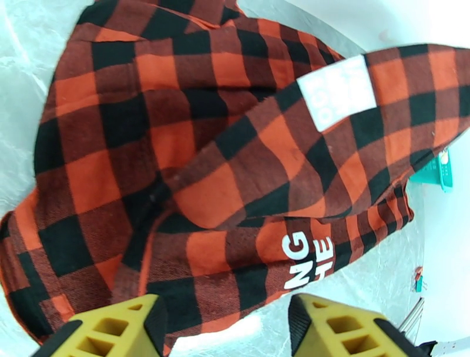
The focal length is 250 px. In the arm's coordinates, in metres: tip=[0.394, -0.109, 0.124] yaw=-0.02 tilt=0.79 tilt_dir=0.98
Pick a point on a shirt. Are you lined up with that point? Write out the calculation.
Shirt: at (191, 184)
Spot straight below the gripper: (171, 268)
Gap right in the picture ~ 0.013 m
Gap up in the picture ~ 0.061 m
Picture right, in the arm's axes = (cos(yaw), sin(yaw)) = (cos(-0.02), sin(-0.02)) = (1.000, -0.020)
Picture up, in the arm's axes = (-sin(yaw), cos(yaw)) = (0.020, 1.000)
Move = gap right * picture right + gap up * picture up = 0.013 * (1.000, -0.020) + 0.061 * (0.020, 1.000) = (0.014, 0.061) m
New position = tip + move = (0.394, -0.109) + (0.014, 0.061) = (0.408, -0.048) m
Distance to move = sqrt(0.014**2 + 0.061**2) = 0.063 m
Lined up (within 0.02 m)? 0.063 >= 0.02, so no
